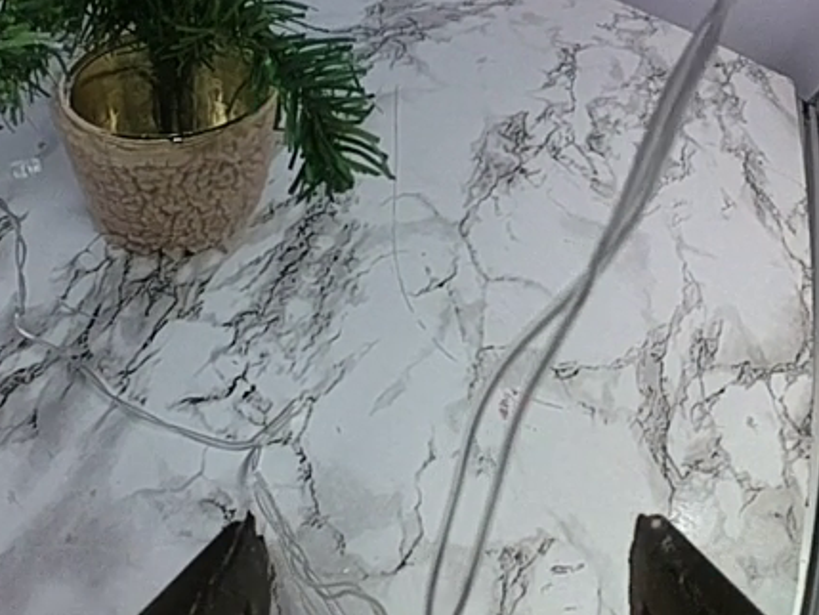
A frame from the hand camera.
**The pot at pixel (165, 191): left or right of the hand?**
left

**How far ahead of your fingertips is the pot at pixel (165, 191), counting only the way the gripper faces (cm)?**
15.8

